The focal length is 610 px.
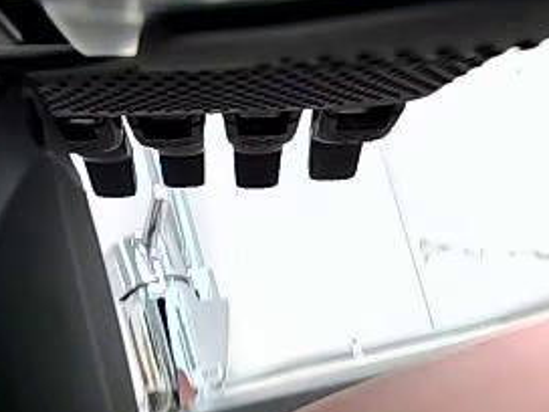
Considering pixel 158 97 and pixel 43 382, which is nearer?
pixel 43 382

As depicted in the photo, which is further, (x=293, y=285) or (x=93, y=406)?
(x=293, y=285)

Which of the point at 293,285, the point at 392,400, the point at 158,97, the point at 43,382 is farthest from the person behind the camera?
the point at 293,285

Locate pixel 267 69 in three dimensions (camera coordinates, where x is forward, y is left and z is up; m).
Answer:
(0.072, 0.001, 0.015)

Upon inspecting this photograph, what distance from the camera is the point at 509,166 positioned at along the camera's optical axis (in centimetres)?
40.8

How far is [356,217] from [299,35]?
37.2cm

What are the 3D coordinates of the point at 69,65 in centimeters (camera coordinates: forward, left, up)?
(6.5, 2.2, 1.5)

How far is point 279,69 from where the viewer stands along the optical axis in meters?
0.073

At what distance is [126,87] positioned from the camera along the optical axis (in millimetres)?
74

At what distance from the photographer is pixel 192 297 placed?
1.501 feet

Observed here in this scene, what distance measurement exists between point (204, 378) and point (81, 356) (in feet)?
1.292

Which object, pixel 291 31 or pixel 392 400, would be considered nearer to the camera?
pixel 291 31

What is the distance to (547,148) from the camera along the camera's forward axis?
403mm

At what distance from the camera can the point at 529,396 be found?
0.124 meters

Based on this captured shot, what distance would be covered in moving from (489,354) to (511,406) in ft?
0.036

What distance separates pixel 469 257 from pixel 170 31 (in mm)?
374

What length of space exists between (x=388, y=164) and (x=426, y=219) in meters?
0.045

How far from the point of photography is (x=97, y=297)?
6.7 centimetres

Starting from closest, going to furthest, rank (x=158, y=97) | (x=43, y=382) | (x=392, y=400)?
(x=43, y=382), (x=158, y=97), (x=392, y=400)

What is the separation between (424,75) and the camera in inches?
2.98

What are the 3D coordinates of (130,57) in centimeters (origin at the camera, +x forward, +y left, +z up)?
(6.4, 1.5, 1.5)

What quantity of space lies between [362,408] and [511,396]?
3.0 centimetres

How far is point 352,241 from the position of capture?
0.430 m
